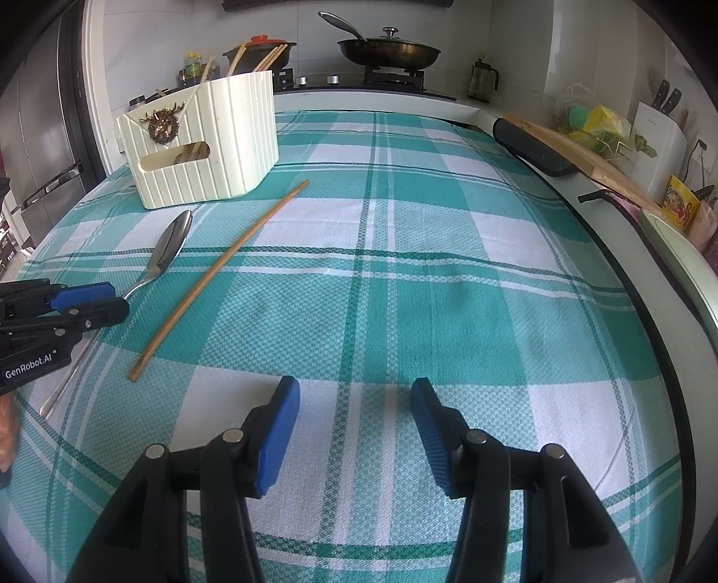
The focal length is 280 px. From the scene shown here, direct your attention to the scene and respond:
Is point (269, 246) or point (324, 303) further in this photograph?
point (269, 246)

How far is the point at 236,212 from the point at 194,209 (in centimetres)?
5.9

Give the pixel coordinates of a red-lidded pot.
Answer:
[260,47]

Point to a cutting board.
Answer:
(584,157)

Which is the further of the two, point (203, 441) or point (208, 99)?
point (208, 99)

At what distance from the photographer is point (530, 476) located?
6.0 cm

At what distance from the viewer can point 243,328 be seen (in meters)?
0.145

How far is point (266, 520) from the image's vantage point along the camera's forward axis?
0.084 m

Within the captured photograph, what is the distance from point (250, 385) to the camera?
0.124 metres

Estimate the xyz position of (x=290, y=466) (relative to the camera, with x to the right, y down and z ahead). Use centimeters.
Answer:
(-2.7, 6.6, 10.1)

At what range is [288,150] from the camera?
33.5 centimetres

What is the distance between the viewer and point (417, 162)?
0.311 m

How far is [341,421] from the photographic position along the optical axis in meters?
0.115

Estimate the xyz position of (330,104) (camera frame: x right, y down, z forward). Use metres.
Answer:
(-0.054, -0.473, 0.505)

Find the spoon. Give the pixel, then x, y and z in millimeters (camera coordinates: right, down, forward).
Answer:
[173,245], at (-135, -49, 170)

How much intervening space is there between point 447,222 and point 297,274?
13.5 cm

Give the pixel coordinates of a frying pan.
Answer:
(388, 50)

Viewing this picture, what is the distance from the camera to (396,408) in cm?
11.9

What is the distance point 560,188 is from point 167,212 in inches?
19.06

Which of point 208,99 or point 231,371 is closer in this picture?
point 231,371

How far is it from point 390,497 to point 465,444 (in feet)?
0.151

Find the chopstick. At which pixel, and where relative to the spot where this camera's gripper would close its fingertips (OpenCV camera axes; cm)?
[208, 276], offset (-10.0, -5.9, 3.9)
